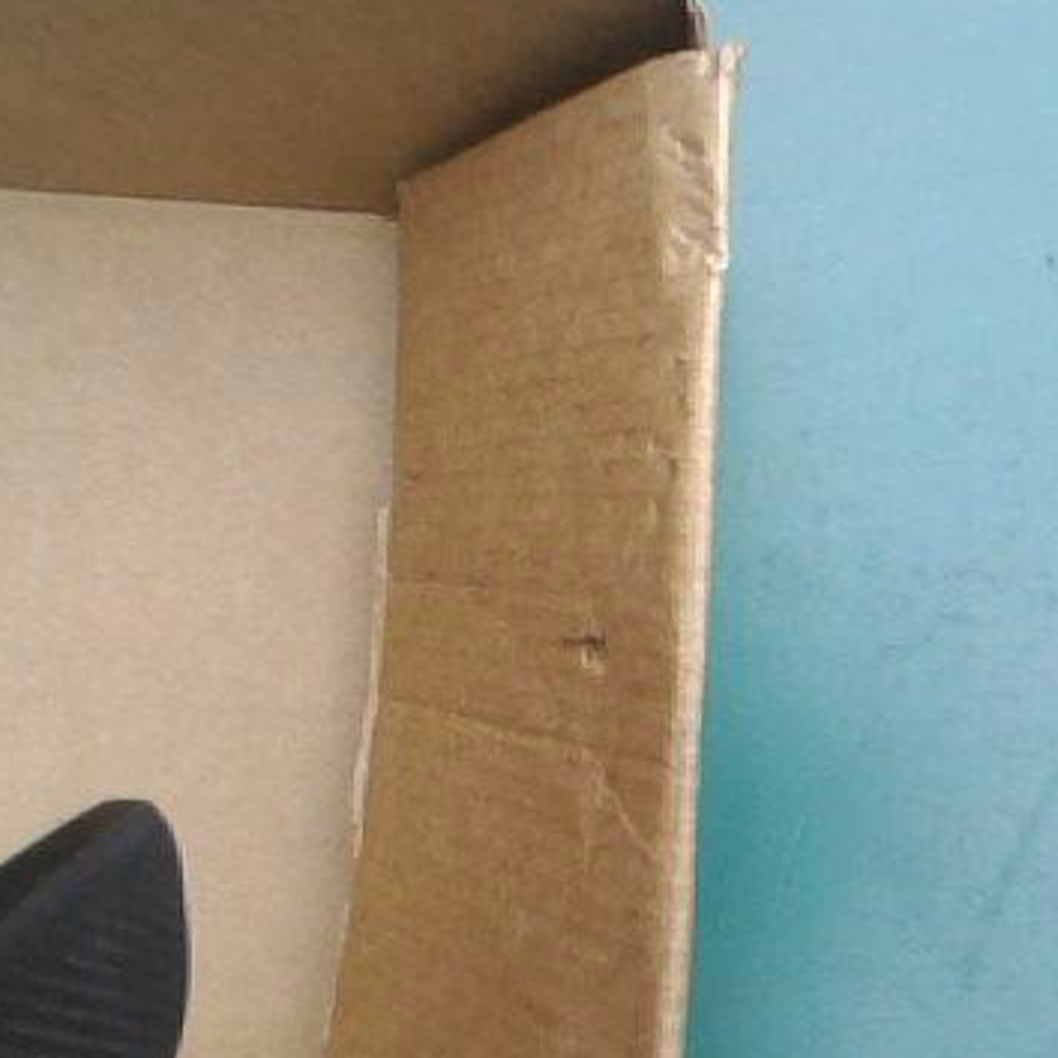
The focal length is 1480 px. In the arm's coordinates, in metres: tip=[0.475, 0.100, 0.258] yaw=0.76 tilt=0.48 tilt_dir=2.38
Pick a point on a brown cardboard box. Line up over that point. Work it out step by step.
Brown cardboard box: at (94, 187)
Where the gripper would land: (723, 786)
Offset right in the image: about -0.125 m
Offset up in the image: about 0.113 m
Image right, in the arm's axes = (cos(yaw), sin(yaw)) = (cos(0.76), sin(0.76)) = (0.725, 0.689)
Image up, in the arm's axes = (-sin(yaw), cos(yaw)) = (-0.689, 0.725)
Move = offset right * image right + offset up * image up = -0.125 * (0.725, 0.689) + 0.113 * (-0.689, 0.725) = (-0.168, -0.004) m
Target = tip + move = (0.475, 0.100) + (-0.168, -0.004) = (0.307, 0.096) m
Length of the move = sqrt((-0.168)^2 + (-0.004)^2) = 0.168 m
Already lined up (within 0.02 m)? 0.168 >= 0.02, so no
